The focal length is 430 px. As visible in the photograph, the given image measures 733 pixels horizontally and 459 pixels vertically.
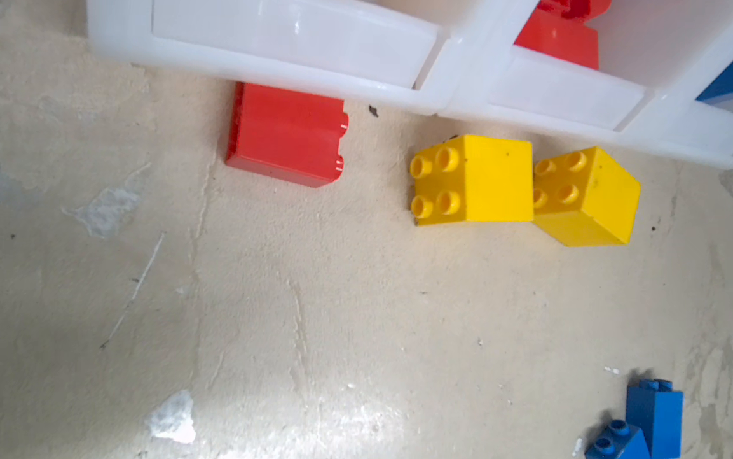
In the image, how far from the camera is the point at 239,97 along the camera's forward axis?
0.151 meters

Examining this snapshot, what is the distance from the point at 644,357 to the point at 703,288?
0.262 feet

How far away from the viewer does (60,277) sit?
123mm

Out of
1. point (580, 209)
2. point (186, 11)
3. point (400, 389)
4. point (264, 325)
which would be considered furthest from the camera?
point (580, 209)

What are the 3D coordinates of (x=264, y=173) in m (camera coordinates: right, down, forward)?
(-0.038, -0.019, 0.155)

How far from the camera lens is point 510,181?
18.1cm

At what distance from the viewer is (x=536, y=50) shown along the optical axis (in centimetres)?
18.6

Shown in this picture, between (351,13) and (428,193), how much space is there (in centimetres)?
7.8

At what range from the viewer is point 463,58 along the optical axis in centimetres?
15.3

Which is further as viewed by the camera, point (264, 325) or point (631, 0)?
point (631, 0)

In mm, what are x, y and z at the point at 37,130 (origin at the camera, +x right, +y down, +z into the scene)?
(-101, -28, 123)

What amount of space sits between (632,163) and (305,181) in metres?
0.222

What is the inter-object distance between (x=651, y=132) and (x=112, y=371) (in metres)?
0.249

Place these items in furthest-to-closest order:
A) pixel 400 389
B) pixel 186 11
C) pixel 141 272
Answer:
pixel 400 389 > pixel 141 272 > pixel 186 11

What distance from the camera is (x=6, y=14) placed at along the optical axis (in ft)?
0.399

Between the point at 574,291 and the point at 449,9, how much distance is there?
0.540 feet

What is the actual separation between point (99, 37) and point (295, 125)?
0.063 m

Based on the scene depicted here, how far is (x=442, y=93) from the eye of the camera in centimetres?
15.8

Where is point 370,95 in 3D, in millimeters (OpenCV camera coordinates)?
(0, -42, 148)

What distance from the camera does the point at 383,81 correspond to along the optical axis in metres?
0.148

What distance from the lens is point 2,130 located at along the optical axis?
118 millimetres

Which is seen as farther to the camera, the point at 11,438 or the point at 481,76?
the point at 481,76

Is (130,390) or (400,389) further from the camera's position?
(400,389)
